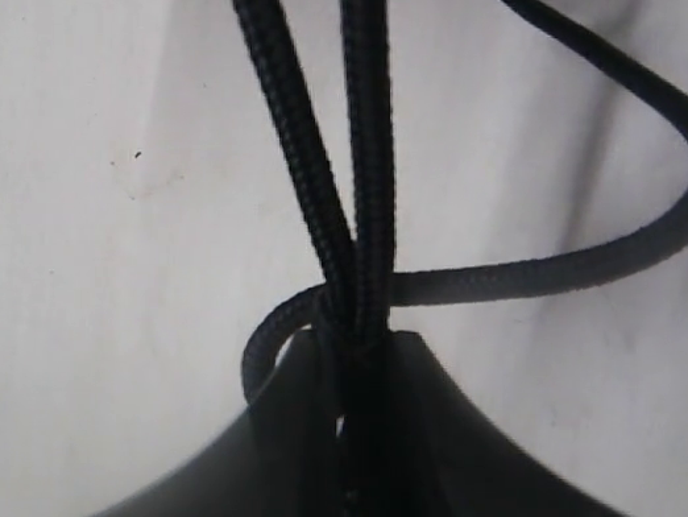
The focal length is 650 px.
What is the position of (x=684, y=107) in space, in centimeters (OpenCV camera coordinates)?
(10.7, -4.7, 20.0)

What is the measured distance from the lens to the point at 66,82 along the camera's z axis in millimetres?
378

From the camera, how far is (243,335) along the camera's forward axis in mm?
333

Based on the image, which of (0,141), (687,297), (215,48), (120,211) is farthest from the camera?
(0,141)

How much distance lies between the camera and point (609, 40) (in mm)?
212

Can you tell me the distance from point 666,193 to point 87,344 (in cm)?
33.8

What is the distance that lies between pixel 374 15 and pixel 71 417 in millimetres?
402

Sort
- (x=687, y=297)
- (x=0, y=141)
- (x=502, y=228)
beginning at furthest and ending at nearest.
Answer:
(x=0, y=141) > (x=502, y=228) > (x=687, y=297)

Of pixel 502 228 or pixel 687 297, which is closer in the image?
pixel 687 297

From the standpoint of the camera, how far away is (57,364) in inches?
16.98

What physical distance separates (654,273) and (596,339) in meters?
0.032

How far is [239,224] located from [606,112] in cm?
17.9

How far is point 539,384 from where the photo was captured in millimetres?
246

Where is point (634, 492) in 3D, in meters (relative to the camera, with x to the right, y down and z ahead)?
(0.104, 0.084, 0.234)

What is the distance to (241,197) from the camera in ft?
1.042

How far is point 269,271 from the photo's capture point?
0.315 metres

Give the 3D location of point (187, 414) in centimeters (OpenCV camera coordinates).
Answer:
(-8.6, 8.6, 36.7)

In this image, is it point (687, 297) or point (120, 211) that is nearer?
point (687, 297)

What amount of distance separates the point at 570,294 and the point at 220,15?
0.662ft

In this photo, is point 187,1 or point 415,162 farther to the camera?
point 187,1

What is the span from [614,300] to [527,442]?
0.066 metres

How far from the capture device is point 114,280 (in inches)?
15.14

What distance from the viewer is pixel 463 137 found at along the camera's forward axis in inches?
9.71
